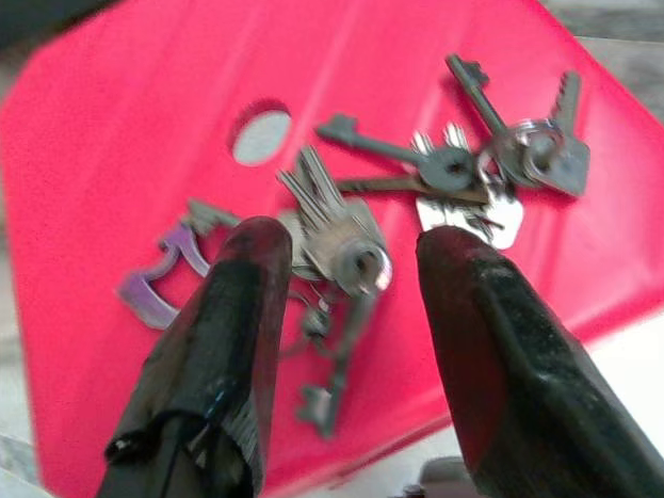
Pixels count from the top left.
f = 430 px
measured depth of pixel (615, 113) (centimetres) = 13.7
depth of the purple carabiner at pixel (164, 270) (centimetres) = 16.5
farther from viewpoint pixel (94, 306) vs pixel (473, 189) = pixel (94, 306)
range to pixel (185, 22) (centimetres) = 21.1
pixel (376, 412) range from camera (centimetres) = 12.7
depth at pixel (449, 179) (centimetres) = 14.2
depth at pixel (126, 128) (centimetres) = 20.1
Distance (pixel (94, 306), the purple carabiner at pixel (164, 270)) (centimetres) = 3.5
